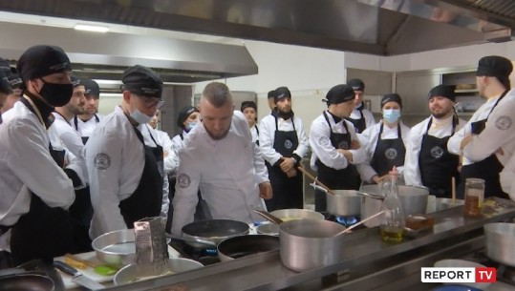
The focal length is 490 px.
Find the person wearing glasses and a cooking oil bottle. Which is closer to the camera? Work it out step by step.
Person wearing glasses: pixel (127, 158), depth: about 244.9 cm
Cooking oil bottle: pixel (392, 212), depth: about 191.2 cm
Compare the depths: 191.2 < 244.9
Closer to the camera: cooking oil bottle
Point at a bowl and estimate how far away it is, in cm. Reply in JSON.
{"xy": [172, 265], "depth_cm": 171.7}
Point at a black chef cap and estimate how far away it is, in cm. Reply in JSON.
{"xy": [42, 62], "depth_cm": 225.3}
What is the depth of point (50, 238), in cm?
218.1
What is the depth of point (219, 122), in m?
2.609
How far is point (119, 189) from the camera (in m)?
2.453
